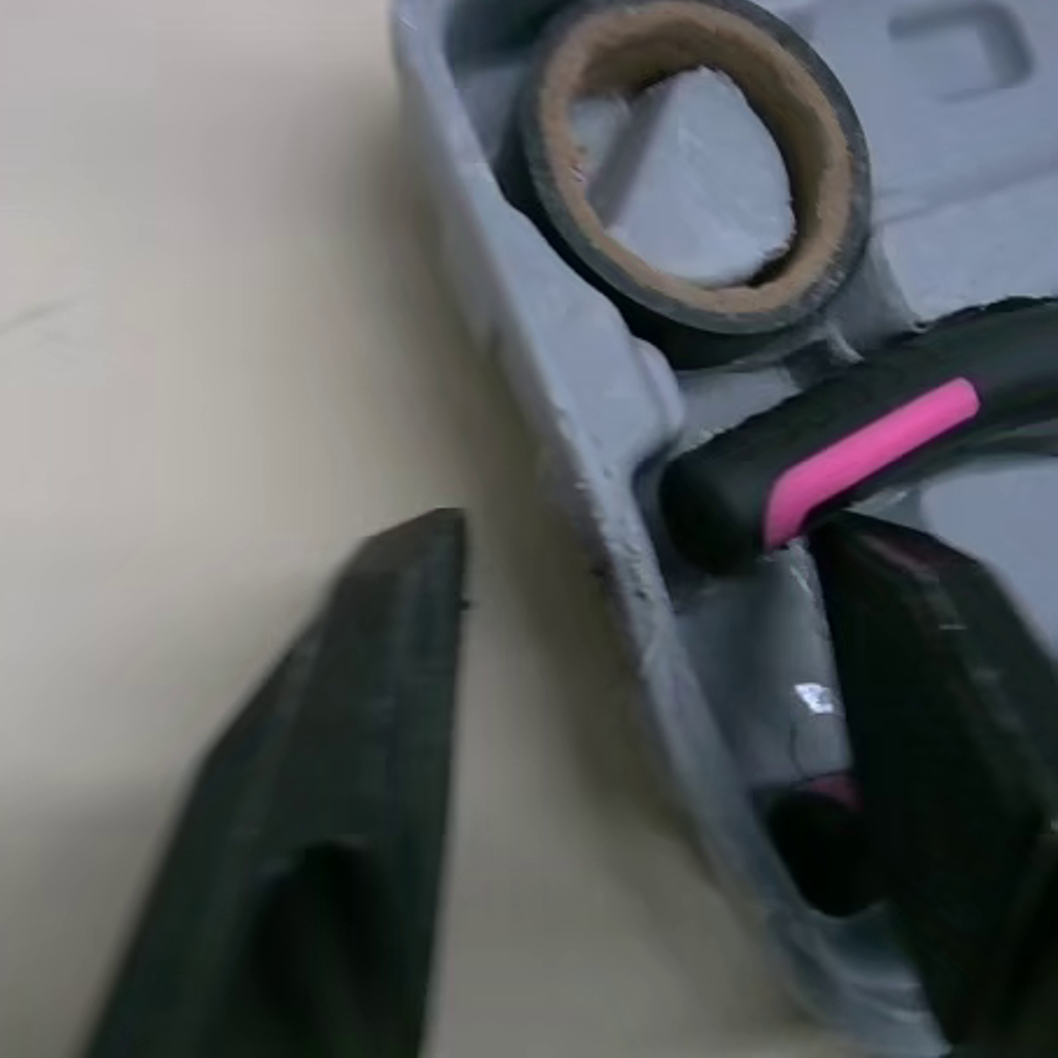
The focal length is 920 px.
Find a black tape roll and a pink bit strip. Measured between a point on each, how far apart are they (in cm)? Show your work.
Black tape roll: at (628, 38), depth: about 10.0 cm
Pink bit strip: at (947, 406), depth: about 9.7 cm
Offset across the image: about 5.3 cm
Depth offset = 10.0 - 9.7 = 0.3 cm
Total distance = sqrt(offset across the image^2 + depth offset^2) = sqrt(5.3^2 + 0.3^2) = 5.3 cm
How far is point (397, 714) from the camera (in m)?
0.066
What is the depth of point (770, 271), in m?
0.104
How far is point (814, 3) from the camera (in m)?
0.113
